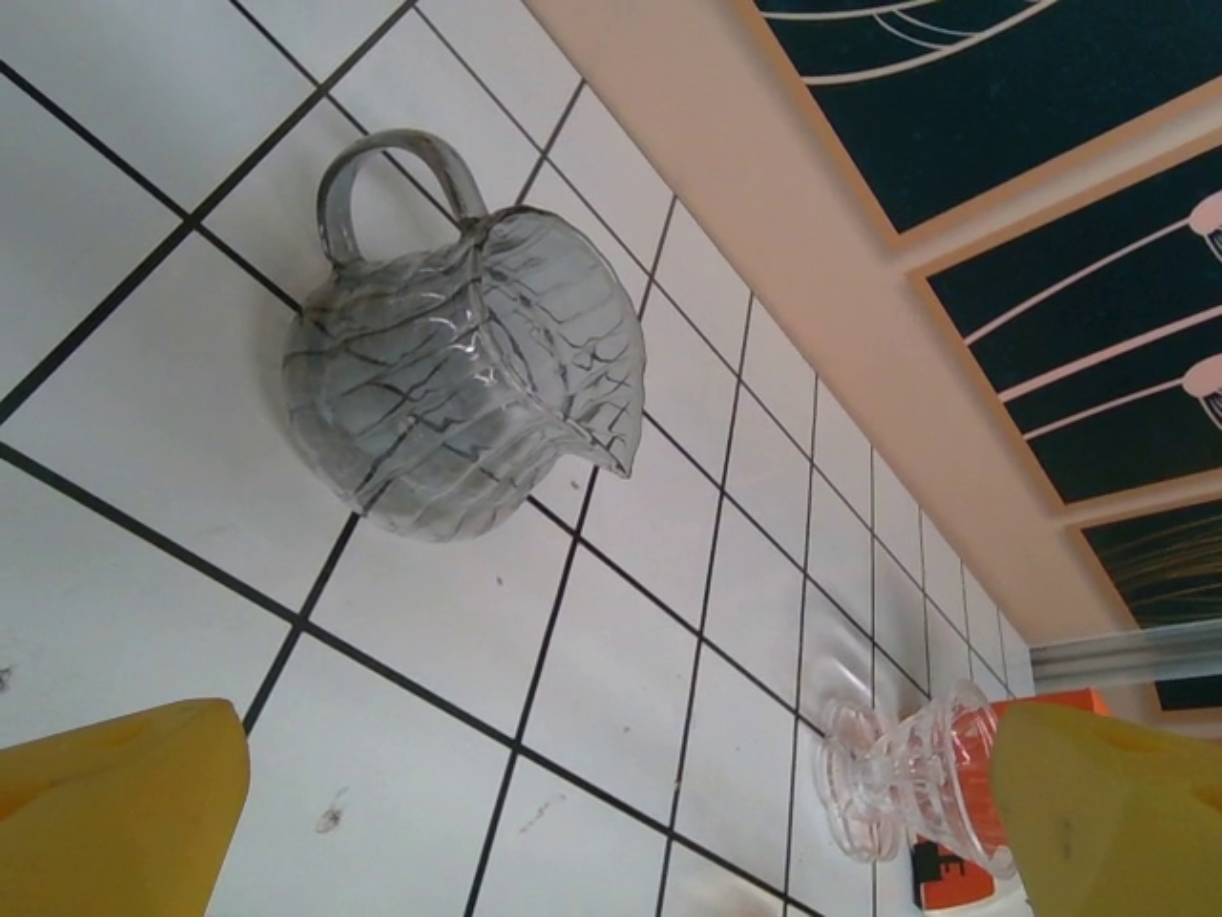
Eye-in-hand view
the pitcher at (451, 367) grasp width (millimeters) ... 116
the pitcher at (451, 367) distance to camera (millimeters) ... 224
